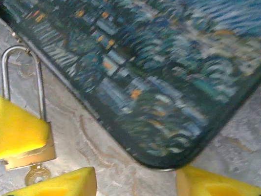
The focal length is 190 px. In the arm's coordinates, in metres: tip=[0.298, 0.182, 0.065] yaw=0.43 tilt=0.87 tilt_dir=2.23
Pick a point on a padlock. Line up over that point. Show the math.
Padlock: pixel (30, 157)
Going straight down, the gripper lands at: (153, 177)
Gap right in the image ≈ -0.070 m
Gap up in the image ≈ 0.012 m
Image right, in the arm's axes = (cos(yaw), sin(yaw)) = (cos(0.43), sin(0.43)) = (0.909, 0.417)
Image up, in the arm's axes = (-sin(yaw), cos(yaw)) = (-0.417, 0.909)
Move = gap right × image right + gap up × image up = -0.070 × (0.909, 0.417) + 0.012 × (-0.417, 0.909) = (-0.069, -0.018) m
New position = tip + move = (0.298, 0.182) + (-0.069, -0.018) = (0.229, 0.164) m
Distance to move = √((-0.069)² + (-0.018)²) = 0.071 m
Lined up already (within 0.02 m)? 0.071 ≥ 0.02, so no
